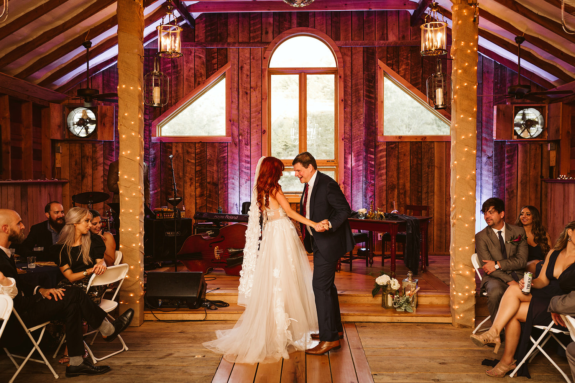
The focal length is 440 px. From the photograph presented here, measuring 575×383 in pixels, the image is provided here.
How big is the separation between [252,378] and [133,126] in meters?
2.94

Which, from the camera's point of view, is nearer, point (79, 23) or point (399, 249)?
point (79, 23)

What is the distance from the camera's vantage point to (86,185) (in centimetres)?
829

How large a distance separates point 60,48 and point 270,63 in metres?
3.57

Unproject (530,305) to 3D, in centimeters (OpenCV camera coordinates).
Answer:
(197, 93, 354)

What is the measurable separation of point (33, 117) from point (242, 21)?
13.4 feet

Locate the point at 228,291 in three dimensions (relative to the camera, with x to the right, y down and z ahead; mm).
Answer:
(-727, 1239, 5402)

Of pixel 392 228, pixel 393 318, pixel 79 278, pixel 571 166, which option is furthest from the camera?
pixel 571 166

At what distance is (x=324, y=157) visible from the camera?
8383 mm

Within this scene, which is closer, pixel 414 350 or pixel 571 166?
pixel 414 350

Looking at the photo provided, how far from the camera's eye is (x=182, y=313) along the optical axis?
197 inches

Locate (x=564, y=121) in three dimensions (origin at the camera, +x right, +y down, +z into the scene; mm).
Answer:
(4801, -1214, 7590)

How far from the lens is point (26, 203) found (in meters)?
6.89

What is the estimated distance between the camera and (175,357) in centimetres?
390

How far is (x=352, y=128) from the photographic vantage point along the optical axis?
8.30 metres

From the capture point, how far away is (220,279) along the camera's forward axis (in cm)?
619

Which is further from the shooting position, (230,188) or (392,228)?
(230,188)

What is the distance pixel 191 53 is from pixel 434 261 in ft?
19.3

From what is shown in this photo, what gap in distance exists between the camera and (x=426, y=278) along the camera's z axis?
6266 mm

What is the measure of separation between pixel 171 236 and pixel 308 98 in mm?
3642

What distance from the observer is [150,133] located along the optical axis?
8.34 m

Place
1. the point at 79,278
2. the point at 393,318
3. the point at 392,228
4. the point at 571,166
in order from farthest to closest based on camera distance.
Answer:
the point at 571,166
the point at 392,228
the point at 393,318
the point at 79,278

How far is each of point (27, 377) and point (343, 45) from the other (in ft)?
23.3
